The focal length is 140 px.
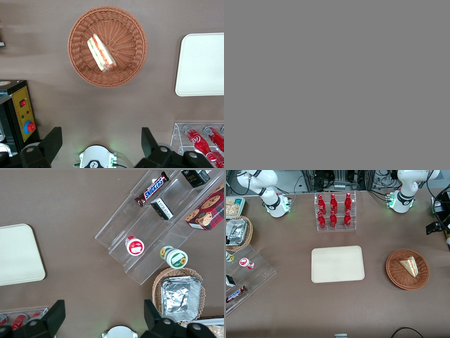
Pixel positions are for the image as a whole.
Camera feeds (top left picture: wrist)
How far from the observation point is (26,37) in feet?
1.759

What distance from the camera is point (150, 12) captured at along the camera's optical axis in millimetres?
503

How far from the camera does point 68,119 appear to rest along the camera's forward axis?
0.668 meters

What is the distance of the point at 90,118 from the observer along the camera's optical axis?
664 millimetres

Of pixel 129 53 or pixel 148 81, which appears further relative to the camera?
pixel 148 81

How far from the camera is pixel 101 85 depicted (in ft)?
1.793

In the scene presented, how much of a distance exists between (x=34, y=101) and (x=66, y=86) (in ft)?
0.583

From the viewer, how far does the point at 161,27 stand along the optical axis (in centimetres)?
52.1

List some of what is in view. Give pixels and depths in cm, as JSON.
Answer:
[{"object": "basket", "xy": [132, 66], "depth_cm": 54.3}, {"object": "tray", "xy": [203, 64], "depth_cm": 56.9}, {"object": "sandwich", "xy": [101, 53], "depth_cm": 46.3}]

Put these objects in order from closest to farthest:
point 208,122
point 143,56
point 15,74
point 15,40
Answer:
point 143,56 → point 15,40 → point 15,74 → point 208,122

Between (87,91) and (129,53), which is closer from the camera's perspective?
(129,53)

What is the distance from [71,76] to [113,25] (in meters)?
0.274

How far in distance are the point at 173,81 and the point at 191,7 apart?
29.0 centimetres

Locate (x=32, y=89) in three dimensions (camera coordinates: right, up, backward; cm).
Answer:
(-36.6, -1.8, -61.4)

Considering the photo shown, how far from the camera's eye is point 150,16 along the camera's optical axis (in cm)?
50.8

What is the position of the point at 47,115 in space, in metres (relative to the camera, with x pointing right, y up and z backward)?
(-0.319, -0.146, -0.661)

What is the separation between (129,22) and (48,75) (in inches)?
15.75

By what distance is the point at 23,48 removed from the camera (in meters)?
0.551
